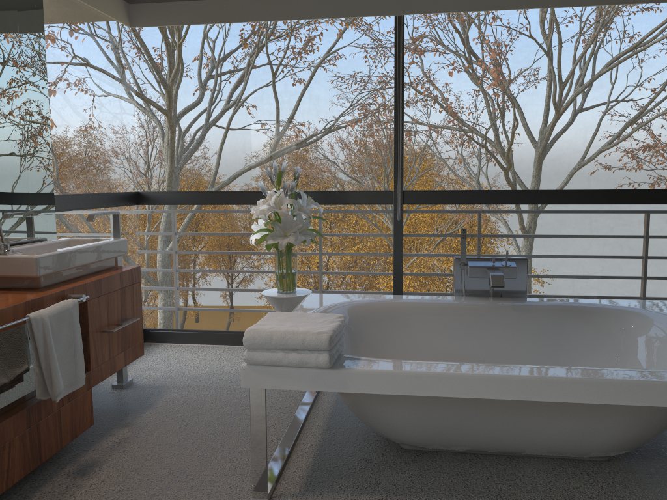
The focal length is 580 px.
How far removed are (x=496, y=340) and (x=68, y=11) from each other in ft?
25.1

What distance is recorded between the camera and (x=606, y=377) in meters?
1.87

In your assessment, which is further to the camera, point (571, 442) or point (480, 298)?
point (480, 298)

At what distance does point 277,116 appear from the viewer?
15.3 metres

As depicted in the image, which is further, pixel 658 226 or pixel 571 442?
pixel 658 226

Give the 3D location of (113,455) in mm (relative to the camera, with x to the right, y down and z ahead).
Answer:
(-931, 892, 2438)

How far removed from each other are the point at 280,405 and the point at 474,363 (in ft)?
4.22

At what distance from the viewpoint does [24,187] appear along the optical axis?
2805 mm

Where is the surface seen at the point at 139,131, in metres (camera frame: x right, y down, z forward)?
(-2.18, -1.27, 6.49)

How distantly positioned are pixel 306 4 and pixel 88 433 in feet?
9.15

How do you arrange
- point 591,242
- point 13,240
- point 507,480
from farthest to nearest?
point 591,242
point 13,240
point 507,480

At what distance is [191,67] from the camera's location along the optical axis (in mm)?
6218

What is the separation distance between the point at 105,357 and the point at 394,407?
1391mm

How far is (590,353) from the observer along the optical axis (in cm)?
288

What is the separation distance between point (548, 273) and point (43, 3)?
706cm

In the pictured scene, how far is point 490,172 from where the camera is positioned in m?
5.33

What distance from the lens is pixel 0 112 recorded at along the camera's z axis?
104 inches

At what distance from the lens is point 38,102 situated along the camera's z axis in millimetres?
2933

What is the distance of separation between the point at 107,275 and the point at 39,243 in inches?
15.5

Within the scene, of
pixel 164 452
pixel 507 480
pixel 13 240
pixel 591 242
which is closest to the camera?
pixel 507 480

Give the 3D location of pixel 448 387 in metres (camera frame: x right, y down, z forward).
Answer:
(0.38, 0.48, 1.93)

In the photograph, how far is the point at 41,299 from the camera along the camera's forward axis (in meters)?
2.24

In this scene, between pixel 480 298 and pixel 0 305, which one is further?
pixel 480 298
